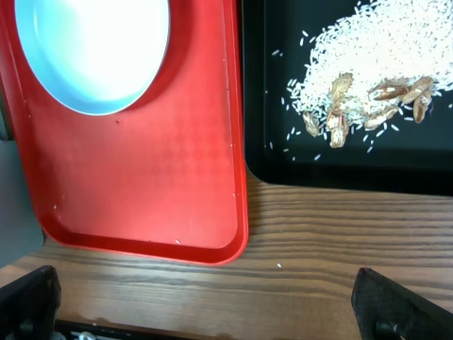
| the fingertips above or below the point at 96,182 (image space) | below |
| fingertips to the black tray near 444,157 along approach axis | 15.9 centimeters |
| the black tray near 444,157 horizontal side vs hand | right |
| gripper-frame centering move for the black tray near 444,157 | 19.5 centimeters to the right and 2.3 centimeters down |
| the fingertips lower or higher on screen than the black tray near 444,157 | lower |
